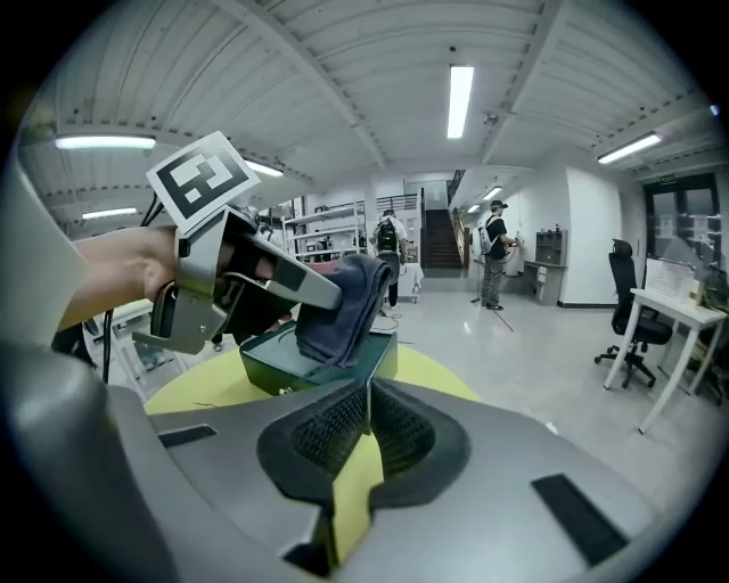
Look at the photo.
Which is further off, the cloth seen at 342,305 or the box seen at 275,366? the box
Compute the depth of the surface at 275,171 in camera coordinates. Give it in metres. 2.45 m
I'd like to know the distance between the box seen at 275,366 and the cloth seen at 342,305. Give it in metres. 0.15 m
